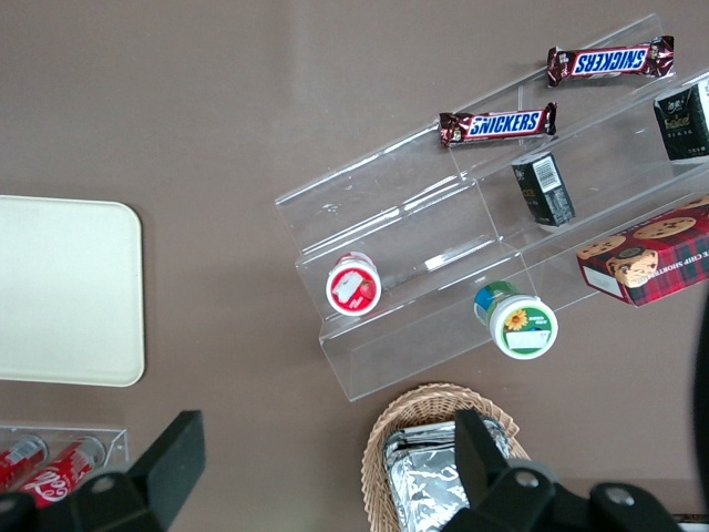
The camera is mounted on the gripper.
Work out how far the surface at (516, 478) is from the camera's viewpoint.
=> 9.9 centimetres
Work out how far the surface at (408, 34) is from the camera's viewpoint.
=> 53.5 centimetres
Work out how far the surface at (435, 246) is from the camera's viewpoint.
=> 58.1 centimetres
